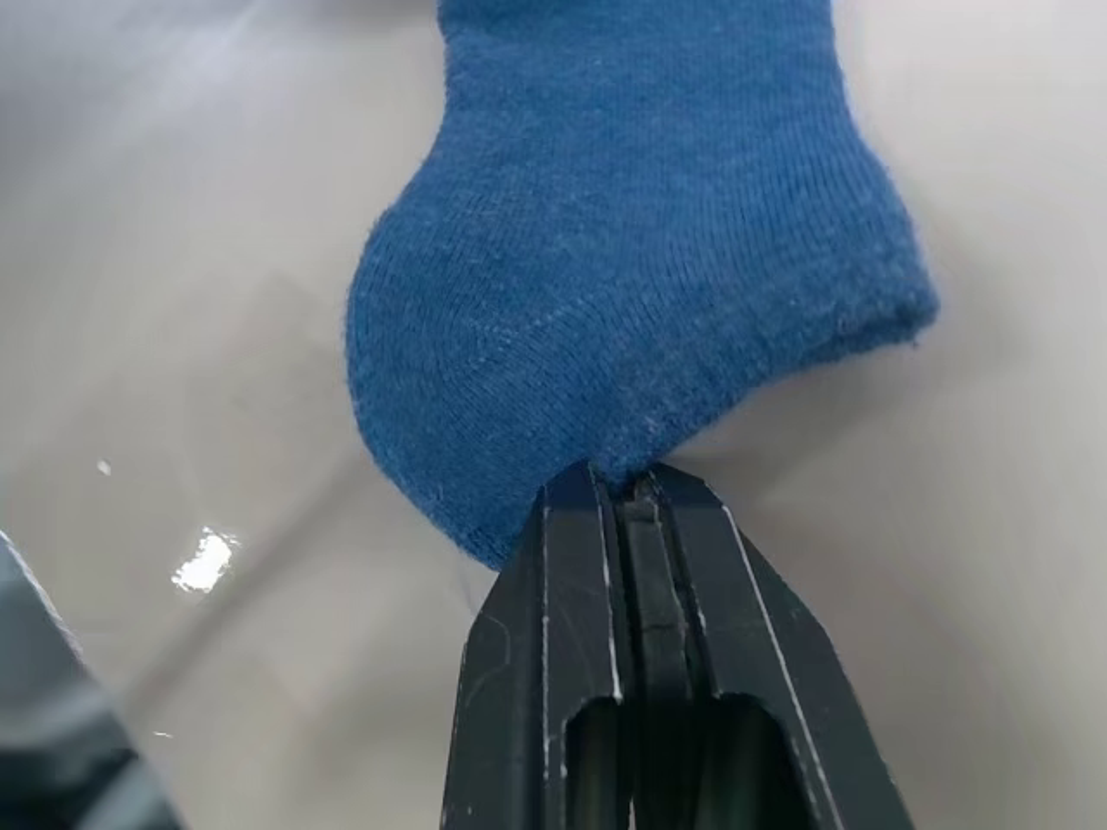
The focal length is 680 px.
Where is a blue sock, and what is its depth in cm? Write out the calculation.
Position in the image: (651, 223)
Endpoints: (348, 351), (841, 78)
Span in the image = √((841 - 348)² + (351 - 78)²) = 564 px
Actual span ≈ 8.8 cm
Distance = focal length · actual span / span in the image = 680 · 8.8 / 564 = 10.6 cm
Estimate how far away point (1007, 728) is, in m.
0.076
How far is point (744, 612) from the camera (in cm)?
6.3
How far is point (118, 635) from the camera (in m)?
0.114
